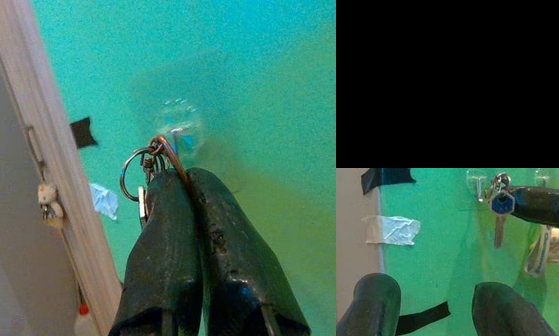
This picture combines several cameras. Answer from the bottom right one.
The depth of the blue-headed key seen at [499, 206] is 23.8 cm.
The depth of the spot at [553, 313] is 31.0 cm.
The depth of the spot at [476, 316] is 9.8 cm.
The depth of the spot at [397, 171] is 20.1 cm.
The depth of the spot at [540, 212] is 23.5 cm.
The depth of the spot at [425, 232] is 21.5 cm.
